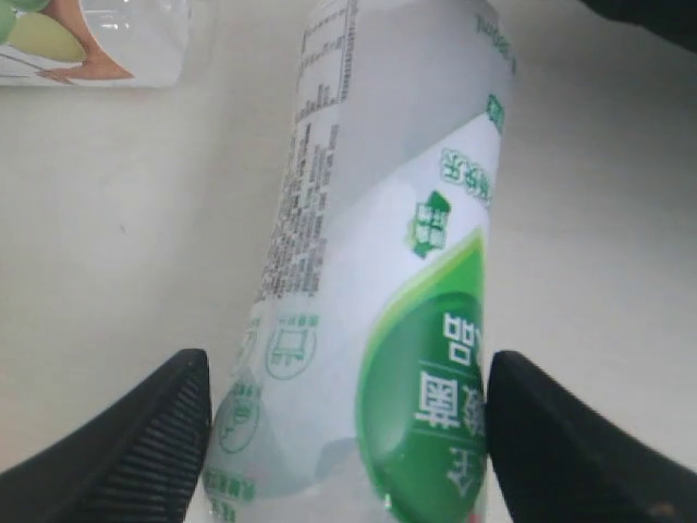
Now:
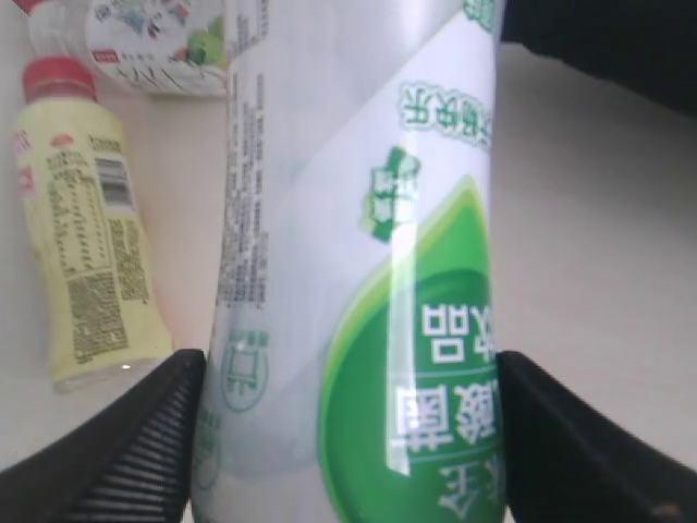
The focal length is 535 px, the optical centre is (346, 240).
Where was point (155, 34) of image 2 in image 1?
out of view
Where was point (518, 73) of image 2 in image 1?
[531, 32]
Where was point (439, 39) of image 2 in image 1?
moved
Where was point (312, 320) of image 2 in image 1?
moved
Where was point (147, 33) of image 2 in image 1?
out of view
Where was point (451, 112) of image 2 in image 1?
moved
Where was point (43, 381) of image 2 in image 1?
out of view
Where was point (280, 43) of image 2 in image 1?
moved
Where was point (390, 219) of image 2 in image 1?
moved
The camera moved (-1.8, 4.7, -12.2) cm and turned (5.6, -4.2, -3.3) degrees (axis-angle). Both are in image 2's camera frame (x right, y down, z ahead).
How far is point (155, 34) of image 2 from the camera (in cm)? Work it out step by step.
Match in image 1: out of view, so can't triangulate
Depth by eye ≈ 29.6 cm
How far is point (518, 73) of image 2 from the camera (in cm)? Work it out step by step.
Match in image 1: (531, 32)
Lens distortion: small
Corrected for the turn = (531, 32) rotated by (-5.6, 4.2, 3.3) degrees = (580, 97)
Shift in x = 580 − 518 = 62 px
Pixels from centre = 580 − 346 = 234 px
Depth = (focal length × move right − pixels from centre × move ahead) / shift = (535 × (-1.8) − 234 × (-12.2)) / 62 = (-963 − (-2854.8)) / 62 = 1891.8 / 62 = 30.5 cm
